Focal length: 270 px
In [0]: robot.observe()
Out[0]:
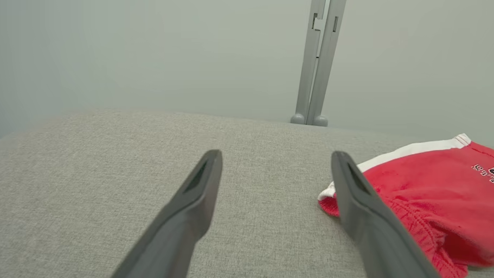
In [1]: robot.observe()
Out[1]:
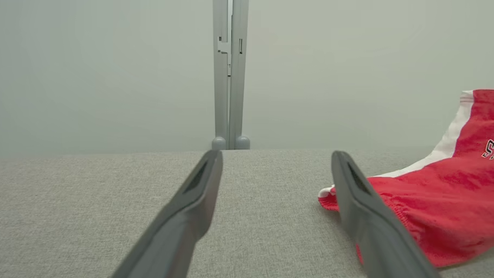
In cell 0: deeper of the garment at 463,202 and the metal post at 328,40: The metal post.
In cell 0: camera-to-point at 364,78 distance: 68 centimetres.
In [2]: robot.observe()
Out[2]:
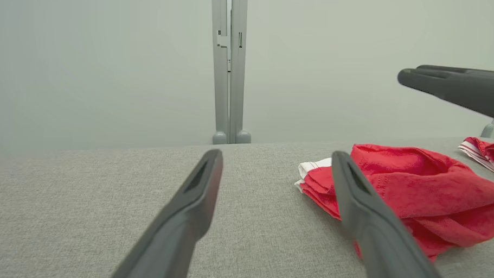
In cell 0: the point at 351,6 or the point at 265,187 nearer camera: The point at 265,187.
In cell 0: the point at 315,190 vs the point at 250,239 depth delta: 5 centimetres.
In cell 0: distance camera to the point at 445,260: 18 centimetres.
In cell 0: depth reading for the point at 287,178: 30 centimetres.
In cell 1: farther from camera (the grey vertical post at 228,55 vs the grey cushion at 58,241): The grey vertical post.
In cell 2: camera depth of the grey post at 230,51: 66 centimetres.
